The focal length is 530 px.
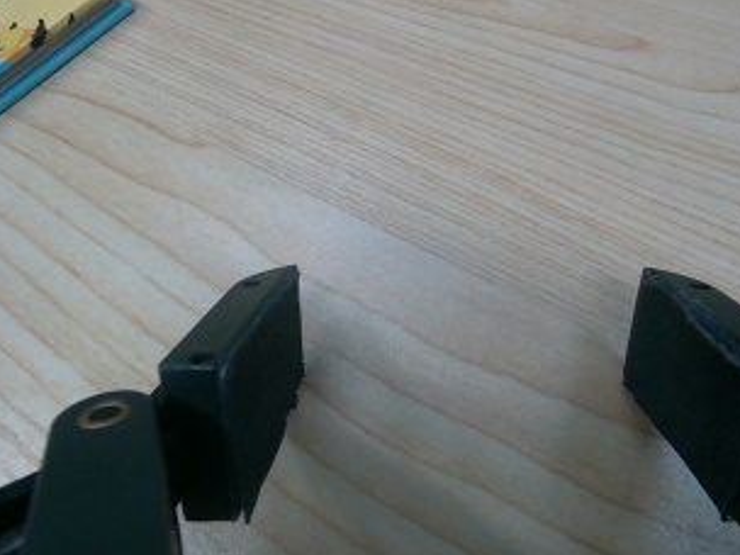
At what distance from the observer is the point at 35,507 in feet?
0.173

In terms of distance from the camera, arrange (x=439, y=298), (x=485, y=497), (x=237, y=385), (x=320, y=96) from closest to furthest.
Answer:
(x=237, y=385) < (x=485, y=497) < (x=439, y=298) < (x=320, y=96)

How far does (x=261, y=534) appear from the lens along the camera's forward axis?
9.5 centimetres

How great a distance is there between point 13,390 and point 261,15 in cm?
12.4

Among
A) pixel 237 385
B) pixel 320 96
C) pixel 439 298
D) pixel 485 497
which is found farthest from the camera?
pixel 320 96

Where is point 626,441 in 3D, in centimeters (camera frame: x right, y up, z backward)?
(4.9, -3.1, -9.6)

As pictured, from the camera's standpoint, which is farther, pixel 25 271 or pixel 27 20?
pixel 27 20

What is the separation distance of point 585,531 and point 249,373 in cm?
6.5

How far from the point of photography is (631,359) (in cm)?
9.7

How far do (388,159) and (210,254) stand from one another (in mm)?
49

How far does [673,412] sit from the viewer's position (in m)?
0.075

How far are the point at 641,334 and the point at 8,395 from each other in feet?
0.398

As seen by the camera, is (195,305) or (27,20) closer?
(195,305)

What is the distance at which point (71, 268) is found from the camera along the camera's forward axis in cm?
12.5

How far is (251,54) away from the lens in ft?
0.519

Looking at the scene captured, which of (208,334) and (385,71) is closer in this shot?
(208,334)

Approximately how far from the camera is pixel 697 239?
0.379 feet

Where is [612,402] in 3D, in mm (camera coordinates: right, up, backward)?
(48, -25, -100)

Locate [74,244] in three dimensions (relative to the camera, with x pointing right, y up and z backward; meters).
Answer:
(-0.069, 0.008, -0.129)

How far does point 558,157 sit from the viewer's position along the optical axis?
131mm

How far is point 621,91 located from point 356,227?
84 mm

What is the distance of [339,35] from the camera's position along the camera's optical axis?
160mm

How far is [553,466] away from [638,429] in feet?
0.060
